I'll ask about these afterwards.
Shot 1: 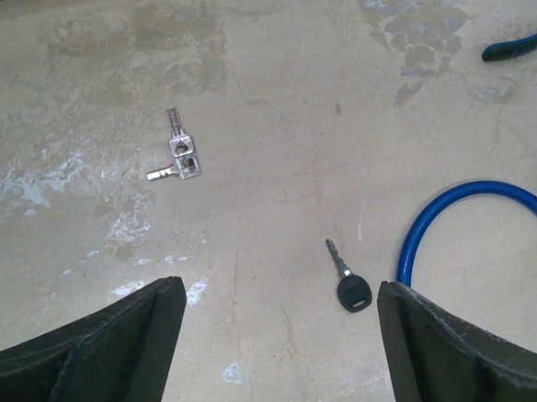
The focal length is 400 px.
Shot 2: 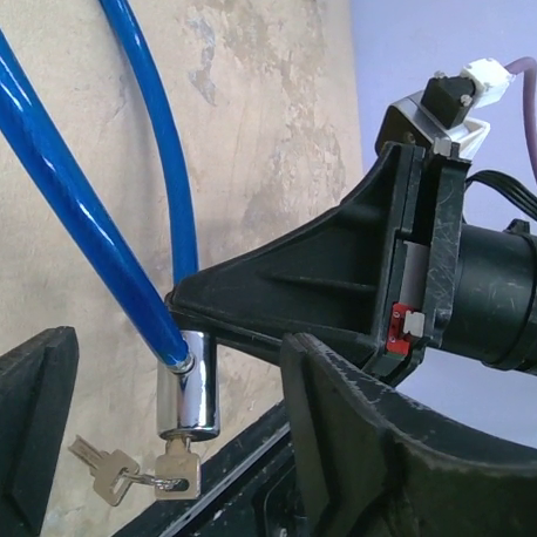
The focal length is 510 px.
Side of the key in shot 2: left.
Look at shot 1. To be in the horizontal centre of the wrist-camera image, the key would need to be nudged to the left.
